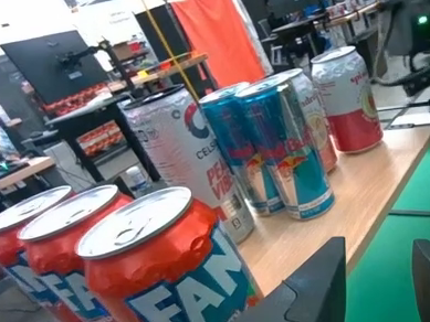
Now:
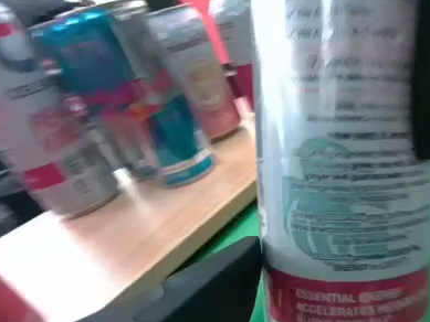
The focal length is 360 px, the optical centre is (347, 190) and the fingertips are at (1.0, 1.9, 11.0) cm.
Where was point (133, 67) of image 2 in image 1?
[286, 128]
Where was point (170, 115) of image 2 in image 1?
[310, 162]
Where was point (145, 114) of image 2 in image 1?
[293, 163]
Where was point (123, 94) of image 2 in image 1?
[278, 149]
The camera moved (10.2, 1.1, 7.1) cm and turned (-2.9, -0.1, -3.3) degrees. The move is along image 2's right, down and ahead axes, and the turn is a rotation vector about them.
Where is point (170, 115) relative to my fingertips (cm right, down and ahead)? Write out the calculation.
Match in image 1: (310, 162)
Lens distortion: small
Corrected for the turn = (310, 162) rotated by (2.9, 0.1, 3.3) degrees = (313, 142)
Shift in x = 313 - 170 = 143 px
Pixels from centre = 313 - 347 = -34 px
Depth = (focal length × move right - pixels from centre × move ahead) / shift = (360 × 10.2 - (-34) × 7.1) / 143 = (3672 - (-241.4)) / 143 = 3913.4 / 143 = 27.4 cm
Right of the camera = (x - centre x) × depth / focal length = (170 - 347) × 27.4 / 360 = -13.5 cm
Down from the camera = (y - centre y) × depth / focal length = (115 - 190) × 27.4 / 360 = -5.7 cm
From the fingertips = (right, down, depth) - fingertips = (-13.5, -5.7, 27.4) - (1.0, 1.9, 11.0) = (-14.5, -7.6, 16.4) cm
Is that point where the fingertips would close? no
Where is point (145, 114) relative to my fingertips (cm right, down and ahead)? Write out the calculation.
Match in image 1: (293, 163)
Lens distortion: small
Corrected for the turn = (293, 163) rotated by (2.9, 0.1, 3.3) degrees = (296, 142)
Shift in x = 296 - 145 = 151 px
Pixels from centre = 296 - 347 = -51 px
Depth = (focal length × move right - pixels from centre × move ahead) / shift = (360 × 10.2 - (-51) × 7.1) / 151 = (3672 - (-362.1)) / 151 = 4034.1 / 151 = 26.7 cm
Right of the camera ≈ -15.1 cm
Down from the camera ≈ -5.8 cm
From the fingertips = (right, down, depth) - fingertips = (-15.1, -5.8, 26.7) - (1.0, 1.9, 11.0) = (-16.1, -7.7, 15.7) cm
Is that point where the fingertips would close? no
